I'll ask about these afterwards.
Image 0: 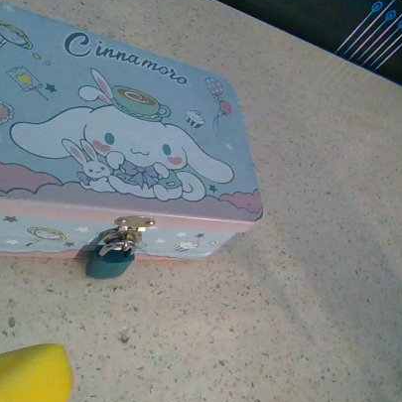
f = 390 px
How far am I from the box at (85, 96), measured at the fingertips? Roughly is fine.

about 19 cm

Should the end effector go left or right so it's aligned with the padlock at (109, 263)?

left

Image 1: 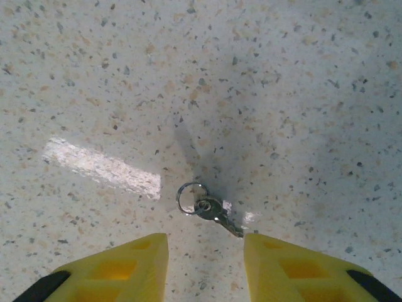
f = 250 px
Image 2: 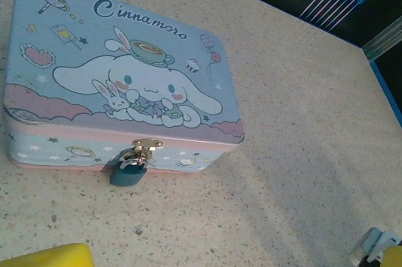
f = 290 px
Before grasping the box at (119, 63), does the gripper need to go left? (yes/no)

yes

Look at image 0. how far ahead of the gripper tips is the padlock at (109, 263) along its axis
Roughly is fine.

about 13 cm

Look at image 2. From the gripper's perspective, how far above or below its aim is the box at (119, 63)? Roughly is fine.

up by 3 cm

